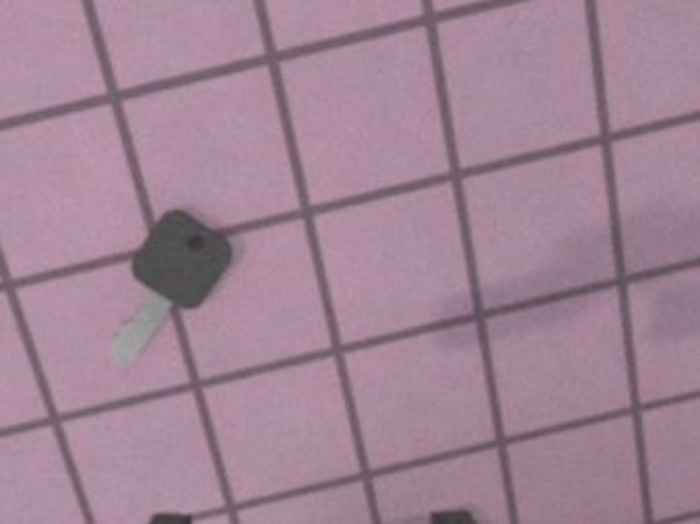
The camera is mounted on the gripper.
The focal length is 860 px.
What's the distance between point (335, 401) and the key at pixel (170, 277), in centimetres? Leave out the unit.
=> 5.4
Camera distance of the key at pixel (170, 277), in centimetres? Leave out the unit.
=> 19.9
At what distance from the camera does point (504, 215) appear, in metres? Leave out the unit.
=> 0.212
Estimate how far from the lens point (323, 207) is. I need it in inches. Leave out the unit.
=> 8.0
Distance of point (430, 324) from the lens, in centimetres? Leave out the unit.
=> 21.7
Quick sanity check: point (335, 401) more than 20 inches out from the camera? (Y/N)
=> N
